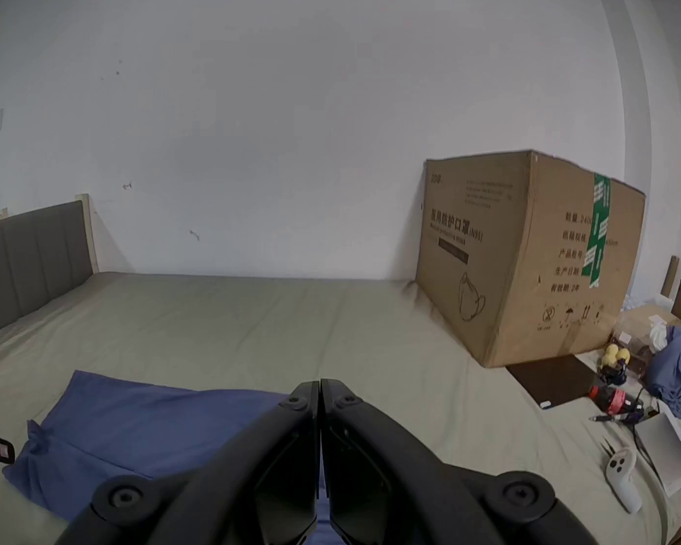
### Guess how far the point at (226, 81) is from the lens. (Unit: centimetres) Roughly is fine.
Maybe 85 centimetres.

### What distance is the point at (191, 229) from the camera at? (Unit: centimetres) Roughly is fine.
Roughly 102 centimetres.

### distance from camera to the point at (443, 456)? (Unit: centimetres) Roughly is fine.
Its depth is about 37 centimetres.

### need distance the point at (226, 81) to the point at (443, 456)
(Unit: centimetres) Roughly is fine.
Somewhere around 129 centimetres.

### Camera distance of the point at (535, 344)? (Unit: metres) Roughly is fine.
About 0.58 metres from the camera.

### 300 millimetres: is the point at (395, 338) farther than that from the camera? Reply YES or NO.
YES.

